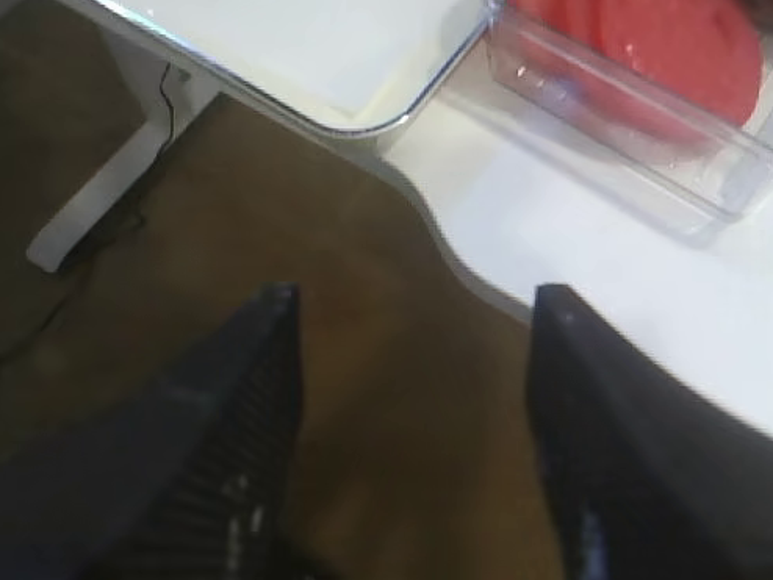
Tell me if the round red slice seen at x=672, y=22 is further right than the fingers. Answer yes or no.
Yes.
Estimate how far from the lens the round red slice seen at x=672, y=22 is. Answer in millimetres. Answer in a sentence.
The camera is 301 millimeters from the round red slice seen at x=672, y=22.
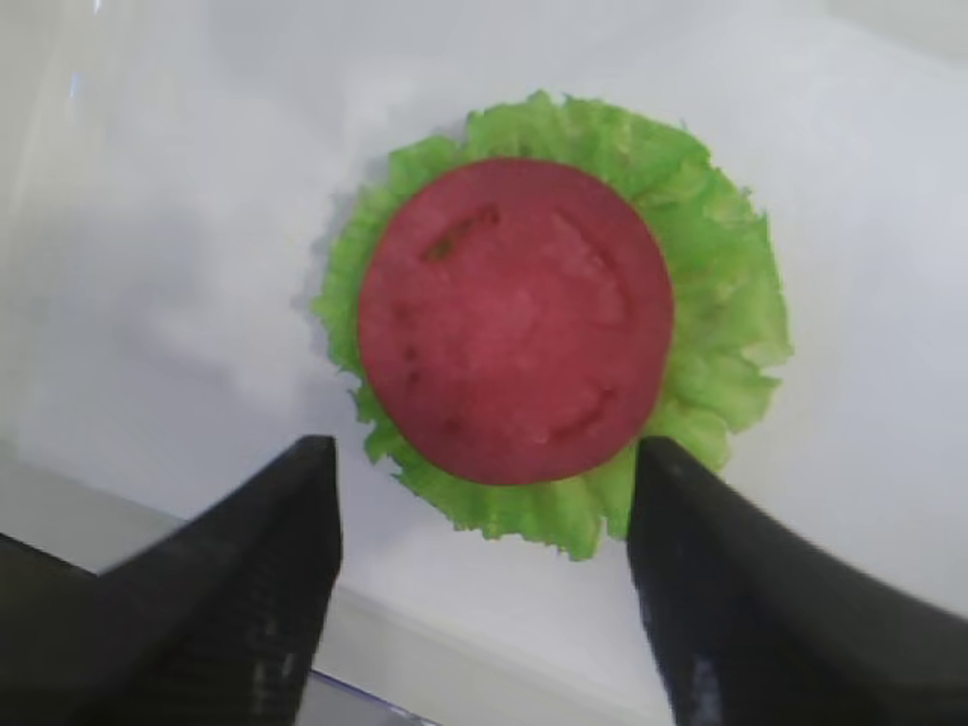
Estimate how far from the lens the round red slice is. Answer in millimetres. Answer in a sentence.
The camera is 178 millimeters from the round red slice.
